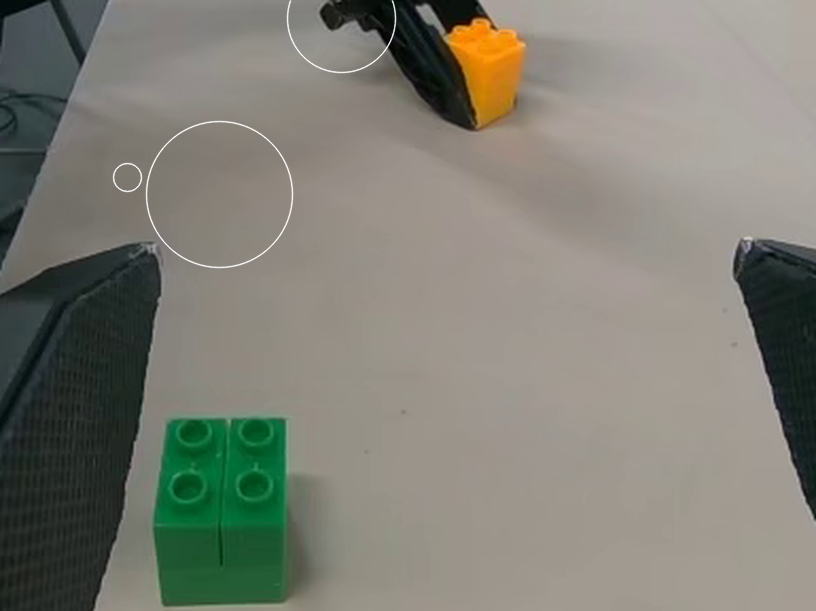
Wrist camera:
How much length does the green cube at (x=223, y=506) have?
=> 4.5 centimeters
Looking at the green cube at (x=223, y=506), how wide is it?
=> 2.9 centimeters
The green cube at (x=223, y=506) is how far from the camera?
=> 18.9 centimeters
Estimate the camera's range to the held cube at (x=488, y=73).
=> 38.8 centimeters
